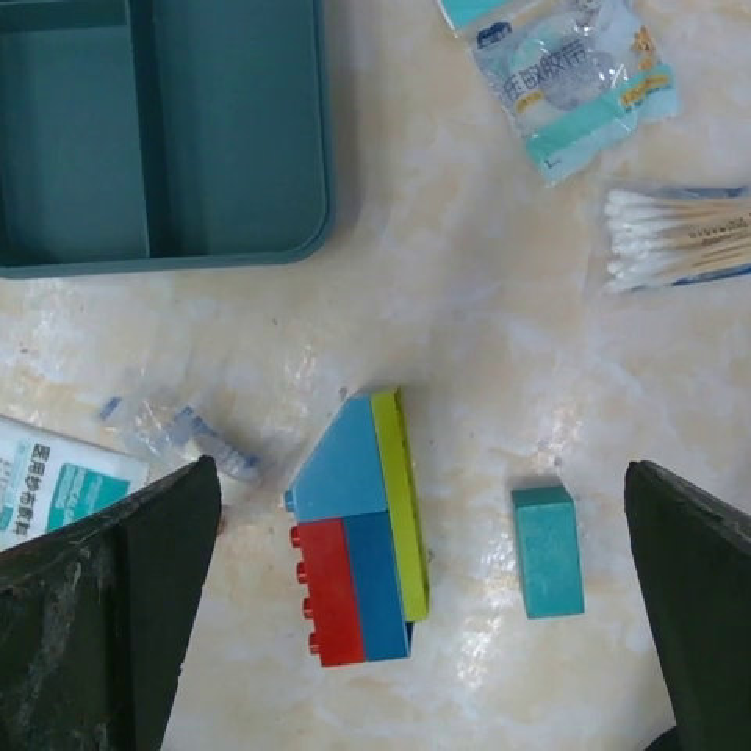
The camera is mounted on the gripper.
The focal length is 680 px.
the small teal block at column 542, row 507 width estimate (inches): 1
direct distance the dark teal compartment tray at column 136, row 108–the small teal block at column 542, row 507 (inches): 9
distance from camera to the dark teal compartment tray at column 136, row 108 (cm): 28
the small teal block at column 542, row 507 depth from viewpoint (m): 0.28
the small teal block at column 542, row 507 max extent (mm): 54
